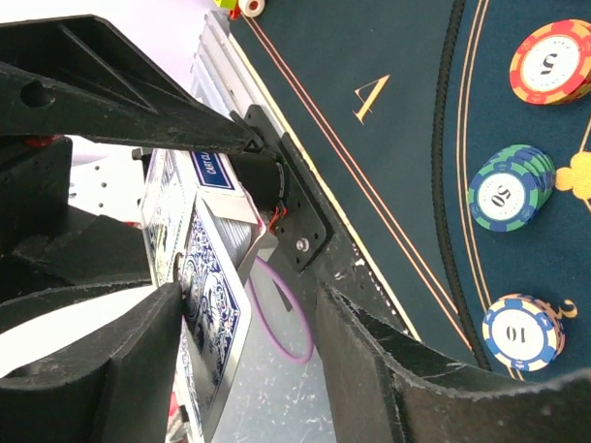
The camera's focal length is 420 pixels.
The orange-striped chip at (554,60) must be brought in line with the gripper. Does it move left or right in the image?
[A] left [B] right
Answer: A
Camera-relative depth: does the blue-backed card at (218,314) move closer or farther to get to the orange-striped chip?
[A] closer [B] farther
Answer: B
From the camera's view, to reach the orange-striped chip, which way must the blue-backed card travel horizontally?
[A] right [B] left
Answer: A
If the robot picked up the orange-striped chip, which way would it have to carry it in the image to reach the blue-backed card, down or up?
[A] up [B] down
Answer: B
